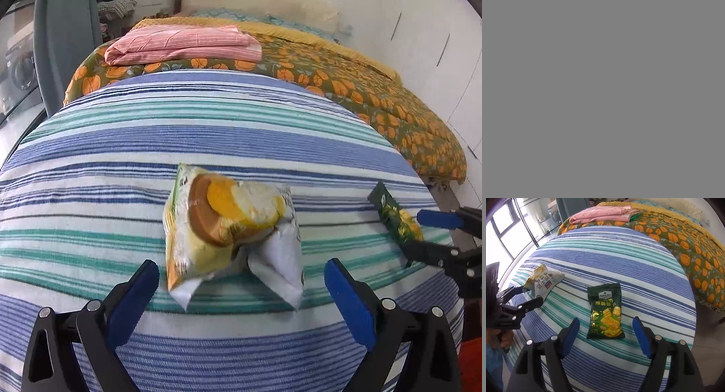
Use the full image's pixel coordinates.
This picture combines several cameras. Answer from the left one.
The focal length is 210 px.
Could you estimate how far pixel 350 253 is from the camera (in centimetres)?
14.3

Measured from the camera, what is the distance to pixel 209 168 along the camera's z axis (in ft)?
0.57

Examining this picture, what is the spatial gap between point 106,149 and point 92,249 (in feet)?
0.36

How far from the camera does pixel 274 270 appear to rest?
101mm

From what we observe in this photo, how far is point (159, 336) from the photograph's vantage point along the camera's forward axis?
3.49 inches

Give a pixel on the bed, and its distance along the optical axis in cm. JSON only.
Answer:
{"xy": [209, 143], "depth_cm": 19.5}

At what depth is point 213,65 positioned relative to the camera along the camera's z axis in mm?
356

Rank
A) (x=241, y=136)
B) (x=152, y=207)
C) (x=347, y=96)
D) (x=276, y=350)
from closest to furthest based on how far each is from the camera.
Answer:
1. (x=276, y=350)
2. (x=152, y=207)
3. (x=241, y=136)
4. (x=347, y=96)

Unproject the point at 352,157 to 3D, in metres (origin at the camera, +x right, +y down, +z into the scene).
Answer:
(0.142, -0.050, 0.229)

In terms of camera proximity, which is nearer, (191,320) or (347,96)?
(191,320)

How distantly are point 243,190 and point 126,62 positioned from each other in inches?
17.10

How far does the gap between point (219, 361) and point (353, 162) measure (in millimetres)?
247

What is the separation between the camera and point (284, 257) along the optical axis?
9.8cm

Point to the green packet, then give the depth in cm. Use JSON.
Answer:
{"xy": [395, 217], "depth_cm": 15.5}

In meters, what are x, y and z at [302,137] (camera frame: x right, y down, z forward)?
(0.074, -0.072, 0.233)

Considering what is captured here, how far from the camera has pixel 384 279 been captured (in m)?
0.13

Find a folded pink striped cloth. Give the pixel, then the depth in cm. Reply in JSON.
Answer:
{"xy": [183, 47], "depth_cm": 33.3}

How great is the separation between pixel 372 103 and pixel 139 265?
0.62 m

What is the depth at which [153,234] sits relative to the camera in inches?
5.05

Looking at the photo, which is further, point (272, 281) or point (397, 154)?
point (397, 154)
